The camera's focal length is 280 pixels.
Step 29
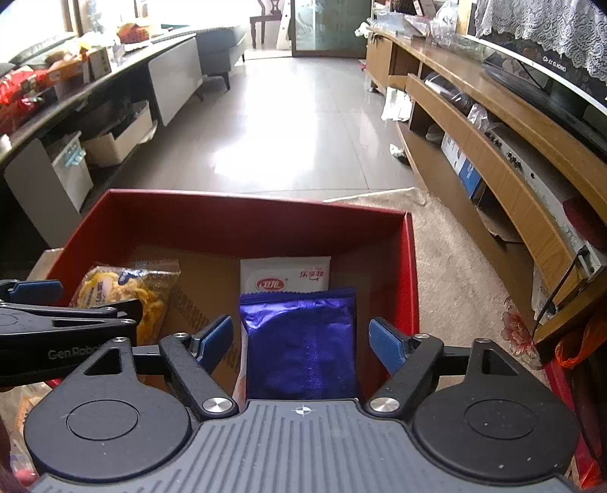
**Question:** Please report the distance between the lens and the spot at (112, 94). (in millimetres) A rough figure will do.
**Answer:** The estimated depth of the spot at (112, 94) from the camera is 633 millimetres.

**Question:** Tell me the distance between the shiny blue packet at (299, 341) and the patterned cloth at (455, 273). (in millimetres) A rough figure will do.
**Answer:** In the real scene, the shiny blue packet at (299, 341) and the patterned cloth at (455, 273) are separated by 164 millimetres, point to point.

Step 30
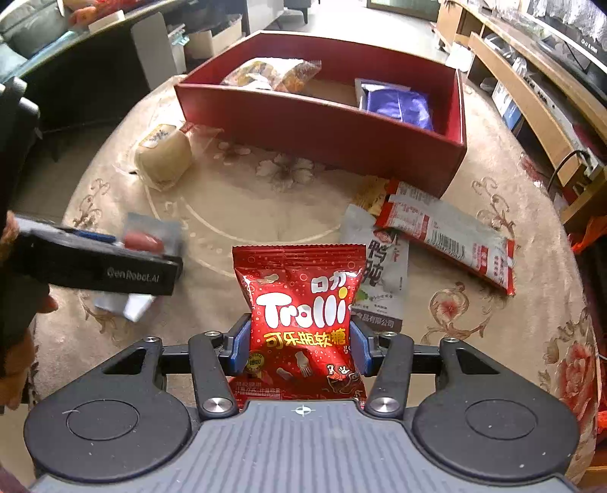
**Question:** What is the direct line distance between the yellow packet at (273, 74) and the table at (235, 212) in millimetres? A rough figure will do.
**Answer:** The Euclidean distance from the yellow packet at (273, 74) to the table at (235, 212) measures 157 millimetres.

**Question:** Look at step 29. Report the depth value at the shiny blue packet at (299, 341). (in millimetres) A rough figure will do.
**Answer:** Measured from the camera, the shiny blue packet at (299, 341) is 162 millimetres away.

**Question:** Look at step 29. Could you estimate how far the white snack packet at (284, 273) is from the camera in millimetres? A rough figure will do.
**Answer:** Seen from the camera, the white snack packet at (284, 273) lies at a depth of 216 millimetres.

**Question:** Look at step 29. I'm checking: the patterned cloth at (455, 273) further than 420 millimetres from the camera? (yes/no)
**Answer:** No.

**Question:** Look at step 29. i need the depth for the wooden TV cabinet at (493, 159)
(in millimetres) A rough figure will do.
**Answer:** The wooden TV cabinet at (493, 159) lies at roughly 339 millimetres from the camera.

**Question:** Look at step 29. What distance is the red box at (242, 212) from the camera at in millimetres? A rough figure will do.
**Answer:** The estimated depth of the red box at (242, 212) from the camera is 213 millimetres.

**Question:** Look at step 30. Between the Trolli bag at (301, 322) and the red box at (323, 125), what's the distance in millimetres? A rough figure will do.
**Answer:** The direct distance between the Trolli bag at (301, 322) and the red box at (323, 125) works out to 162 millimetres.

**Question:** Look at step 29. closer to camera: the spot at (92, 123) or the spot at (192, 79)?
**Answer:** Looking at the spot at (92, 123) and the spot at (192, 79), what sits nearer the lens is the spot at (92, 123).

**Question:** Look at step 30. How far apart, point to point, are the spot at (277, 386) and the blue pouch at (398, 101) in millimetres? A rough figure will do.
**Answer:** The estimated distance from the blue pouch at (398, 101) to the spot at (277, 386) is 270 millimetres.

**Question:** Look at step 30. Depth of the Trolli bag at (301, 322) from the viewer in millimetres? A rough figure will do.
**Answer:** The estimated depth of the Trolli bag at (301, 322) from the camera is 129 millimetres.

